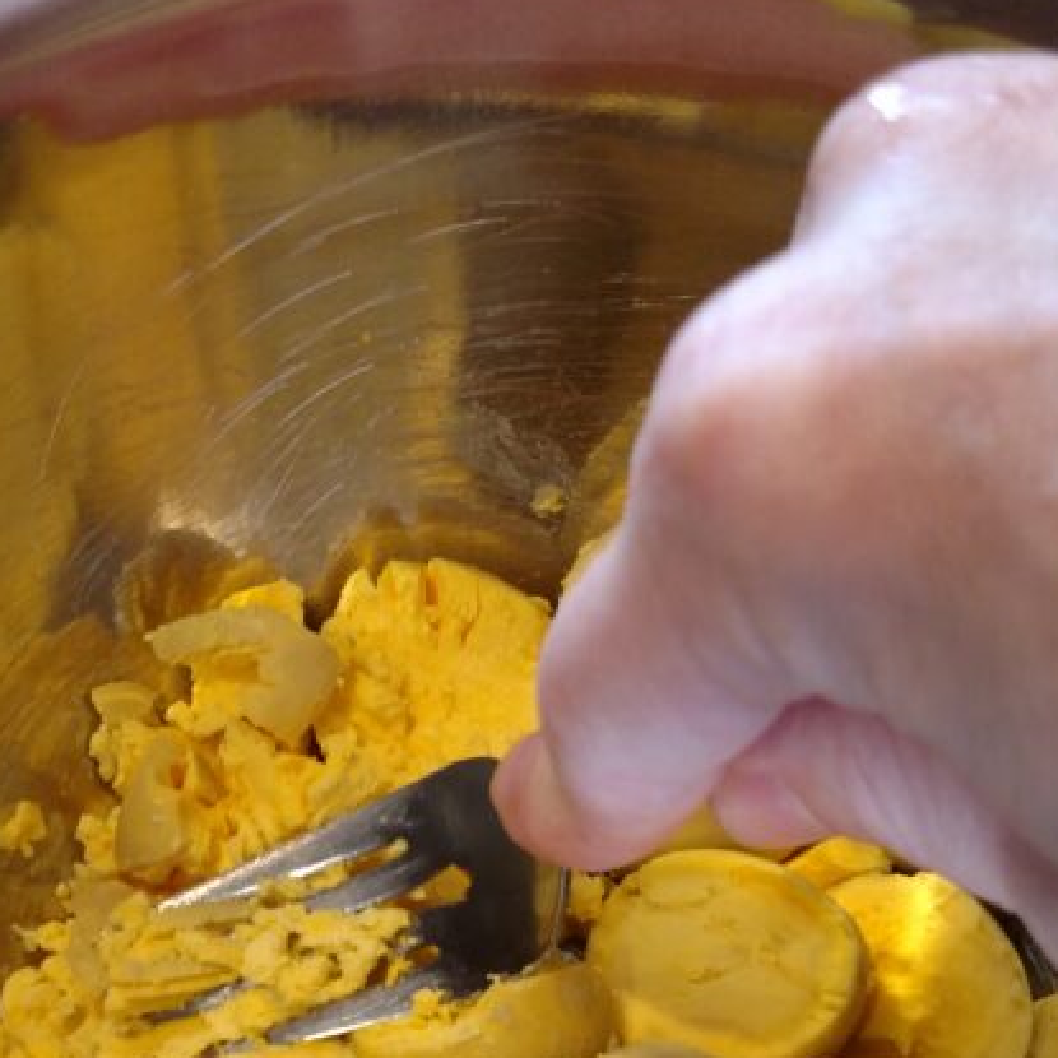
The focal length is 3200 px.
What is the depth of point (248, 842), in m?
0.525
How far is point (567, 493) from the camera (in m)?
0.528
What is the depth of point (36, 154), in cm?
45.8
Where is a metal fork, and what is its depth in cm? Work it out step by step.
Pixel: (398, 868)
Edges: (159, 911), (567, 873)
Size in pixels = sqrt((567 - 159)^2 + (911 - 873)^2) = 410 px
Physical size ≈ 6.5 cm
Depth = focal length * physical size / size in pixels = 3200 * 6.5 / 410 = 50.7 cm
